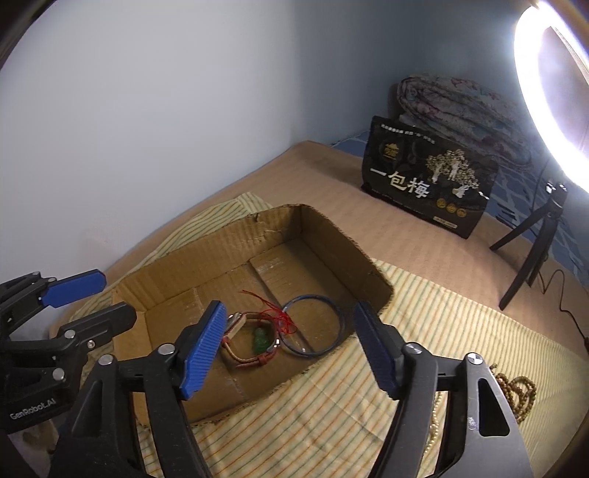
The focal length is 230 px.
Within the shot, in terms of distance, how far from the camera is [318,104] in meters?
0.526

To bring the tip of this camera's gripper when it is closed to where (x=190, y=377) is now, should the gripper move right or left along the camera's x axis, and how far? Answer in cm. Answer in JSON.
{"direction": "left", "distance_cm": 3.6}

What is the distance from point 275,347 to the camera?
19.3cm

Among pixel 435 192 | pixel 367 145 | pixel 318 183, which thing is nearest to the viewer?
pixel 435 192

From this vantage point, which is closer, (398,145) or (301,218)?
(301,218)

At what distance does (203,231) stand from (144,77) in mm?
272

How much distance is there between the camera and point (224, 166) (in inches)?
16.61

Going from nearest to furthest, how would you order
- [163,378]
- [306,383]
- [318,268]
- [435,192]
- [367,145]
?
[163,378] → [306,383] → [318,268] → [435,192] → [367,145]

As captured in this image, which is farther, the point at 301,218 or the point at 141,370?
the point at 301,218

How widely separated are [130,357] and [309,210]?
0.259 metres

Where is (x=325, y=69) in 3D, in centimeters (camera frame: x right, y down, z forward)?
(9.5, -46.9, 46.8)

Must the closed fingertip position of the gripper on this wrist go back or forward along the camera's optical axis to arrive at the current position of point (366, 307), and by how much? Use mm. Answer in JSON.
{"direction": "back", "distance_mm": 29}

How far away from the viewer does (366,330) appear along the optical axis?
3.58 inches

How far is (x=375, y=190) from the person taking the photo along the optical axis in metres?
0.392

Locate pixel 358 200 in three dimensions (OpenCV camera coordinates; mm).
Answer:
(123, -78, 389)

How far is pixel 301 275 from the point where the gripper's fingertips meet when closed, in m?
0.140

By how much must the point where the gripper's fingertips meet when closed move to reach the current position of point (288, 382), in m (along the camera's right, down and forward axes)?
(-0.003, 0.062, 0.009)

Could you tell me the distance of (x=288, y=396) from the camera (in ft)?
0.583

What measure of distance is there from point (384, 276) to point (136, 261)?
350mm

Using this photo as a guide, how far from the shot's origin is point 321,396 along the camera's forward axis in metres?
0.177

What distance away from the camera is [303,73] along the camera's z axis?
433mm

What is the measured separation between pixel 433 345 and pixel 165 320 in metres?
0.311

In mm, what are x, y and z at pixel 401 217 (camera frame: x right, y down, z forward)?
(191, -46, 356)

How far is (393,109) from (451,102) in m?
0.297

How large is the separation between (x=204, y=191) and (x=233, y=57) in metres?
0.270

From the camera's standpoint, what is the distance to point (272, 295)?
0.826ft
